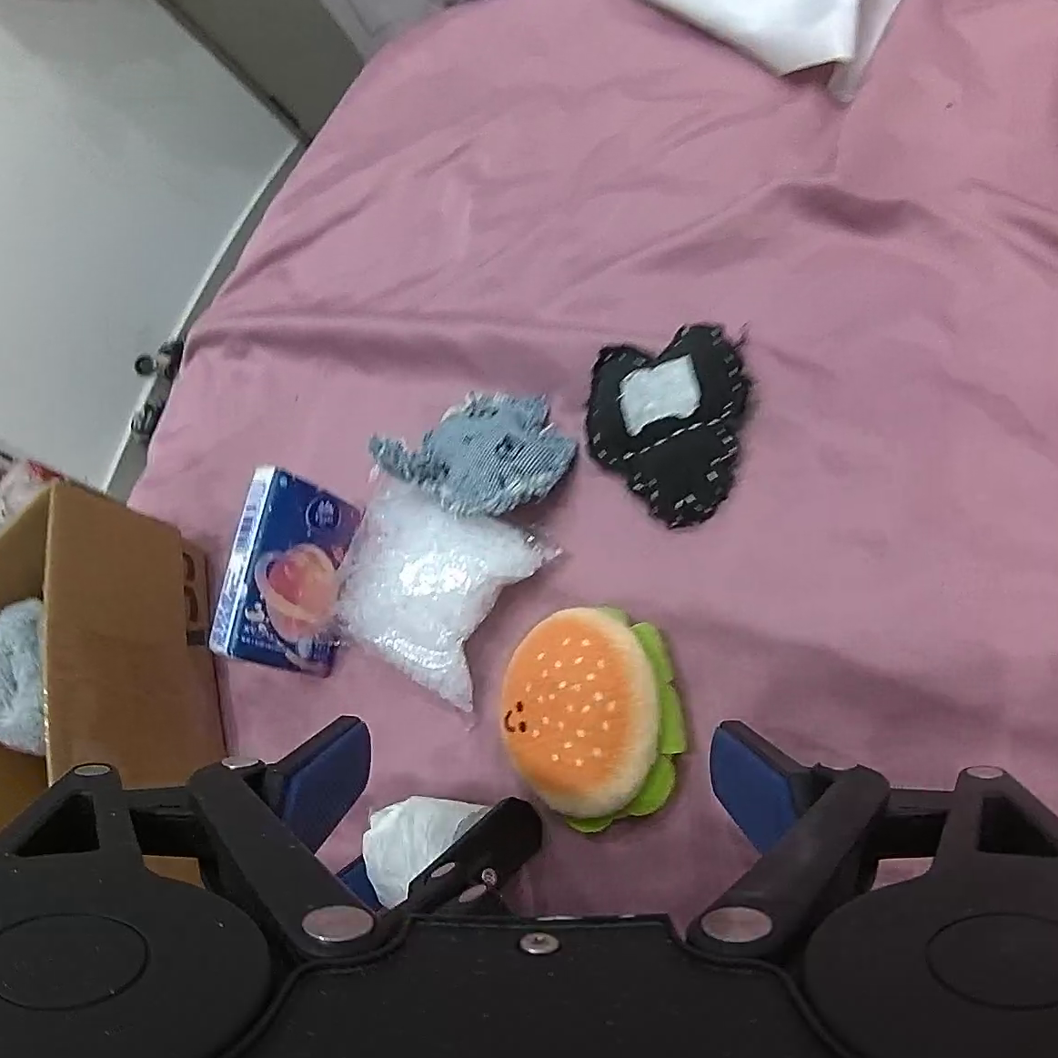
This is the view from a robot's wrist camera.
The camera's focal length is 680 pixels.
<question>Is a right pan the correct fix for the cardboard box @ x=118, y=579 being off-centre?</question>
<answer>no</answer>
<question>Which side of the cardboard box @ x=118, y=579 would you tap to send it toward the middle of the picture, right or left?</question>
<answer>left</answer>
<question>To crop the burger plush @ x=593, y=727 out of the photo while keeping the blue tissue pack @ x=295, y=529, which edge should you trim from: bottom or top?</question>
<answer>bottom</answer>
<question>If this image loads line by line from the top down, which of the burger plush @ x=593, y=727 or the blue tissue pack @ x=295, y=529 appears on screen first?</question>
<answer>the blue tissue pack</answer>
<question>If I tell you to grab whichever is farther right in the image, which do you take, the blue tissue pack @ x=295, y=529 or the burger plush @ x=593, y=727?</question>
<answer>the burger plush</answer>
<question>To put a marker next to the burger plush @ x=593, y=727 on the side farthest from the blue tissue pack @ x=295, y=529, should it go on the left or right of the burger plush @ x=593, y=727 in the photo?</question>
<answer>right</answer>
